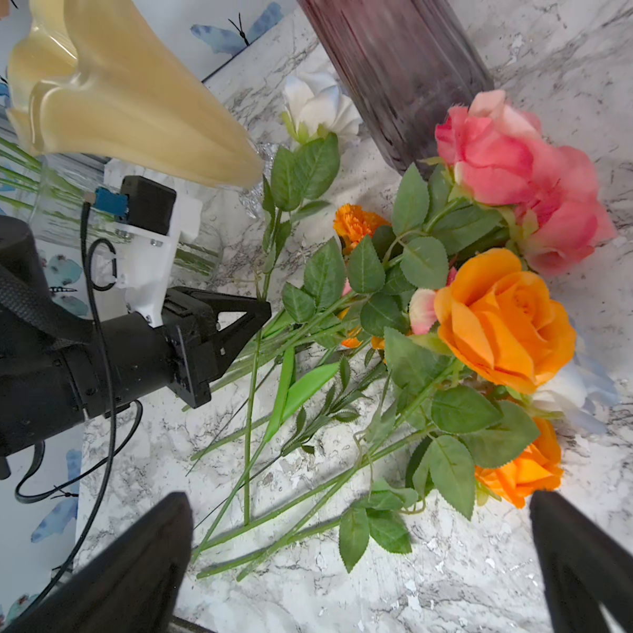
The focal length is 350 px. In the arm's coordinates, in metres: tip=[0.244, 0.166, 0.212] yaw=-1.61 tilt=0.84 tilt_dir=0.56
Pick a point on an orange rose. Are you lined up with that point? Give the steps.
Orange rose: at (506, 331)
Where the gripper would land if lowered straight down: (483, 446)
Gap right in the image ≈ 0.026 m
Gap up in the image ≈ 0.059 m
Image right, in the arm's axes = (cos(yaw), sin(yaw)) = (cos(-1.61), sin(-1.61)) = (-0.039, -0.999)
Image up, in the arm's axes = (-sin(yaw), cos(yaw)) = (0.999, -0.039)
Move = gap right × image right + gap up × image up = 0.026 × (-0.039, -0.999) + 0.059 × (0.999, -0.039) = (0.058, -0.028) m
New position = tip + move = (0.244, 0.166) + (0.058, -0.028) = (0.302, 0.138) m
Distance to move = √(0.058² + (-0.028)²) = 0.064 m
Lined up (within 0.02 m)? 0.064 ≥ 0.02, so no
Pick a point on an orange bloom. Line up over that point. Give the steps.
Orange bloom: at (534, 473)
Where the gripper would land if lowered straight down: (483, 446)
Gap right in the image ≈ 0.026 m
Gap up in the image ≈ -0.014 m
Image right, in the arm's axes = (cos(yaw), sin(yaw)) = (cos(-1.61), sin(-1.61)) = (-0.039, -0.999)
Image up, in the arm's axes = (-sin(yaw), cos(yaw)) = (0.999, -0.039)
Move = gap right × image right + gap up × image up = 0.026 × (-0.039, -0.999) + (-0.014) × (0.999, -0.039) = (-0.015, -0.025) m
New position = tip + move = (0.244, 0.166) + (-0.015, -0.025) = (0.229, 0.141) m
Distance to move = √((-0.015)² + (-0.025)²) = 0.029 m
Lined up before the move (within 0.02 m)? 0.029 ≥ 0.02, so no
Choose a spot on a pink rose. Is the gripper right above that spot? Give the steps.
Pink rose: at (527, 174)
Where the gripper would land if lowered straight down: (483, 446)
Gap right in the image ≈ 0.038 m
Gap up in the image ≈ 0.149 m
Image right, in the arm's axes = (cos(yaw), sin(yaw)) = (cos(-1.61), sin(-1.61)) = (-0.039, -0.999)
Image up, in the arm's axes = (-sin(yaw), cos(yaw)) = (0.999, -0.039)
Move = gap right × image right + gap up × image up = 0.038 × (-0.039, -0.999) + 0.149 × (0.999, -0.039) = (0.147, -0.044) m
New position = tip + move = (0.244, 0.166) + (0.147, -0.044) = (0.391, 0.122) m
Distance to move = √(0.147² + (-0.044)²) = 0.153 m
Lined up (within 0.02 m)? 0.153 ≥ 0.02, so no
